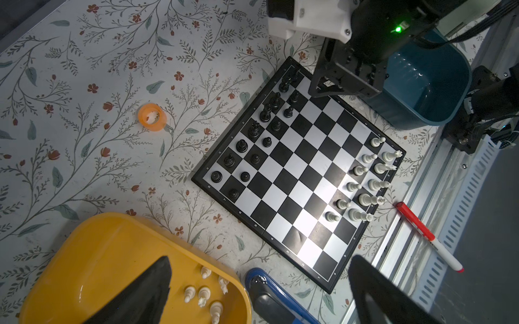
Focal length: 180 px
Looking at this image, which object is farther from the gripper's fingertips: the board seen at (x=301, y=173) or the yellow tray seen at (x=116, y=243)?
yellow tray
right or left: where does the white chessman seen at (x=388, y=157) have to go to get to the board seen at (x=301, y=173)?
left
On the screen, to get to the white chessman seen at (x=388, y=157), which vertical direction does the yellow tray seen at (x=116, y=243) need to take?
up
